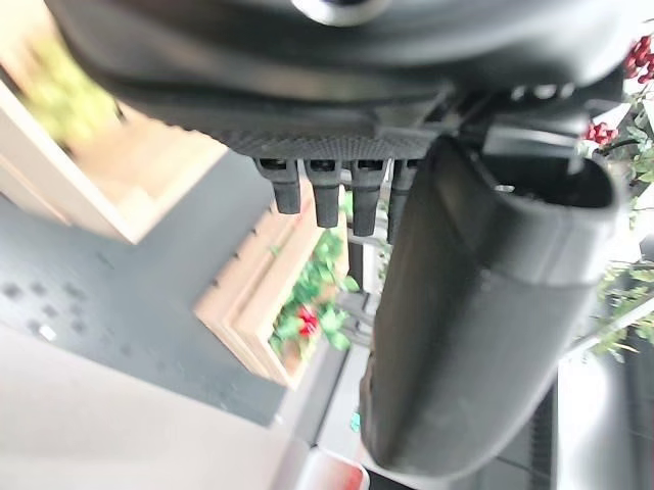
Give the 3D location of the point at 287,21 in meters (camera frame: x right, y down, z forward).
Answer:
(-0.008, -0.033, 0.044)

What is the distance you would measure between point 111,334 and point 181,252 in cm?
15.1

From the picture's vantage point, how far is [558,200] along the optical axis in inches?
2.62

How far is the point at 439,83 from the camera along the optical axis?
2.05 inches

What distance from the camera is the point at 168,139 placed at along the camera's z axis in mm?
339

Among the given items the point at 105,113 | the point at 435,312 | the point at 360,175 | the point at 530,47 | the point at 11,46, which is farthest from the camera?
the point at 105,113

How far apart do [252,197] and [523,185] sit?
2.157ft

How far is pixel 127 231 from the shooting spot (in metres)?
0.257

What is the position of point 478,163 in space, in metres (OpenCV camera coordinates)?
(0.025, -0.017, 0.059)

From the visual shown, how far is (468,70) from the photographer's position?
50 millimetres

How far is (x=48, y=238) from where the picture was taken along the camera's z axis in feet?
1.066

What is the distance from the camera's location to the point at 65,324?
36.6 cm

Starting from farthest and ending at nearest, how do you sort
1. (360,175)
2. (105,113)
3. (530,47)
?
(105,113) → (360,175) → (530,47)

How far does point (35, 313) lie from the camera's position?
0.330 meters

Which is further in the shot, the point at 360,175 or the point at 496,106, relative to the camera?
the point at 360,175

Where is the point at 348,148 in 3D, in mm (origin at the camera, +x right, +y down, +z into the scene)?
(1, -28, 81)

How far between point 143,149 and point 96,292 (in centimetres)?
19.9

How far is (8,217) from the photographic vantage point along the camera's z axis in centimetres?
28.5

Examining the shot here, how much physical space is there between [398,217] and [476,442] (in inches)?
3.15

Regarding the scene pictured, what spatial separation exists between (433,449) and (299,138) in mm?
86

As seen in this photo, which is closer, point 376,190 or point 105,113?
point 376,190

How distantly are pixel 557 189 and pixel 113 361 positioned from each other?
55.6 centimetres

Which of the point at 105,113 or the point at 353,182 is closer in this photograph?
the point at 353,182
